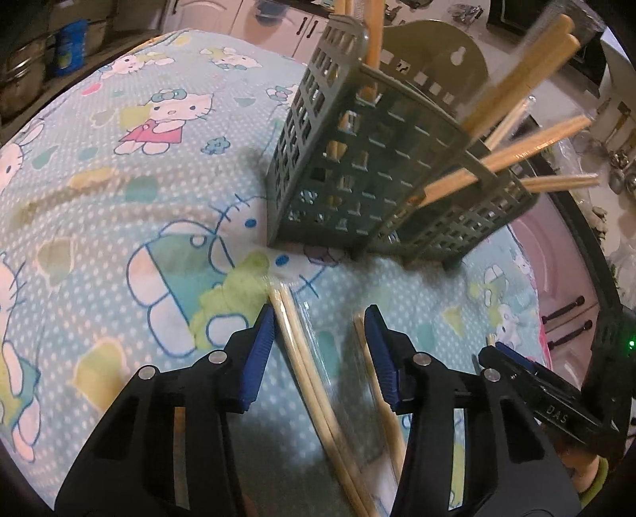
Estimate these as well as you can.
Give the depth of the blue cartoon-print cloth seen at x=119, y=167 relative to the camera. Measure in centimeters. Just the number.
11.3

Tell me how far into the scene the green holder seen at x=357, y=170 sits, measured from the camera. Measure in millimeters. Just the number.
103

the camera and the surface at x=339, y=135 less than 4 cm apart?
no

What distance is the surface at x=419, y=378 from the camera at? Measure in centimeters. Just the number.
6.8

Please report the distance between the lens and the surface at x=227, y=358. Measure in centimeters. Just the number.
7.4

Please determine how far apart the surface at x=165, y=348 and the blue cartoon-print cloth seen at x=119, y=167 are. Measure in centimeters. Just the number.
11.9

